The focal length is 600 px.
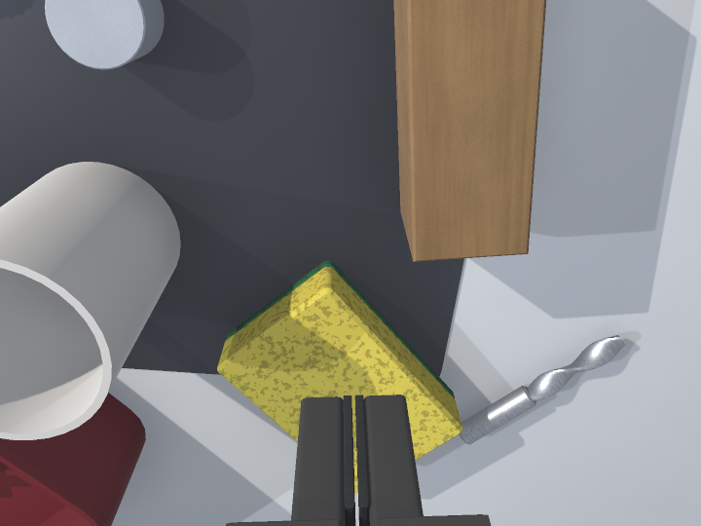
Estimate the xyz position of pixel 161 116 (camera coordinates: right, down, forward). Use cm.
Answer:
(-8.4, -6.5, 26.7)

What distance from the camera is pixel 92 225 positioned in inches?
8.92

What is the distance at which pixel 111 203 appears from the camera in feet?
0.810

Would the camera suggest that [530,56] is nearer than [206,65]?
Yes

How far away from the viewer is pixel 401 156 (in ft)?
0.854

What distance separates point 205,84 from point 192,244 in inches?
3.06

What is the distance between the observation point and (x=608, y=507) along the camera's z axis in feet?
1.256

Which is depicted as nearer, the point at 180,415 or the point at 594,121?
the point at 594,121

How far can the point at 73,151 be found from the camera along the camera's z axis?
27.3 cm

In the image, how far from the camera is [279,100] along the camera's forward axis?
0.265m

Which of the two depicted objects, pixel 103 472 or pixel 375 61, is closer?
pixel 375 61

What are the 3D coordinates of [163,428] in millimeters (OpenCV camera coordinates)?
(-109, 96, 348)

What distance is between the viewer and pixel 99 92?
26.2cm

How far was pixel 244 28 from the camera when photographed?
251 millimetres

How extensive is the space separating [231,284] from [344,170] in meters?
0.083

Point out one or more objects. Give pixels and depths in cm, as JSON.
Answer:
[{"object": "cylinder", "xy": [105, 29], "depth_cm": 22.4}, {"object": "mug", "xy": [95, 268], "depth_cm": 21.1}, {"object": "block", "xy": [467, 124], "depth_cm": 21.4}, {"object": "sponge", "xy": [334, 359], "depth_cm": 28.9}]

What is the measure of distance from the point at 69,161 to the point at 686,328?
0.325m

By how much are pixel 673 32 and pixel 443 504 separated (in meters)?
0.290
